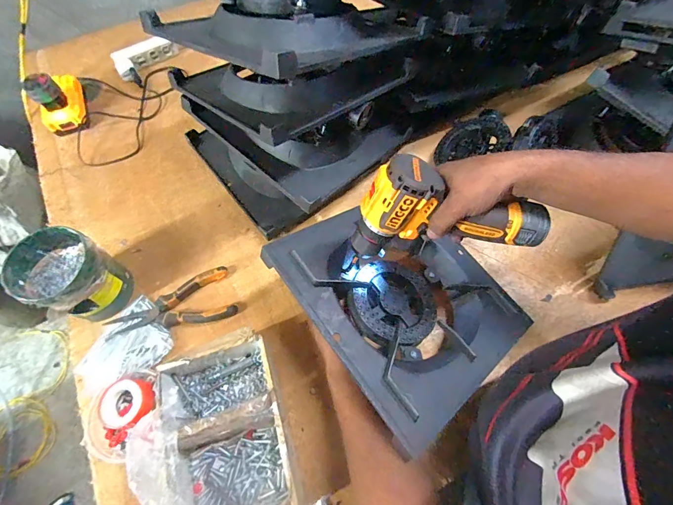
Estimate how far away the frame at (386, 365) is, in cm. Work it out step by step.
Edge pixels: (273, 240), (427, 450)
Real size across the view: about 37.1 cm
Size in pixels = sqrt((427 - 273)^2 + (450 - 240)^2) = 260 px
Focal length: about 350 px
Distance from the camera = focal length * real size / size in pixels = 350 * 37.1 / 260 = 49.9 cm
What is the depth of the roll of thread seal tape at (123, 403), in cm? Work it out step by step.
Edge pixels: (98, 403), (154, 403)
Real size across the view: about 7.8 cm
Size in pixels = 154 - 98 = 56 px
Distance from the camera = focal length * real size / size in pixels = 350 * 7.8 / 56 = 48.8 cm
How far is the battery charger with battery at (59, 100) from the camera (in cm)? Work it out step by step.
Edge pixels: (23, 90), (83, 90)
Real size across the view: about 12.5 cm
Size in pixels = 83 - 23 = 60 px
Distance from the camera = focal length * real size / size in pixels = 350 * 12.5 / 60 = 72.9 cm
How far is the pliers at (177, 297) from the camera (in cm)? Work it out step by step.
Edge pixels: (106, 337), (227, 267)
Real size across the view: about 22.5 cm
Size in pixels = sqrt((227 - 106)^2 + (337 - 267)^2) = 140 px
Distance from the camera = focal length * real size / size in pixels = 350 * 22.5 / 140 = 56.2 cm
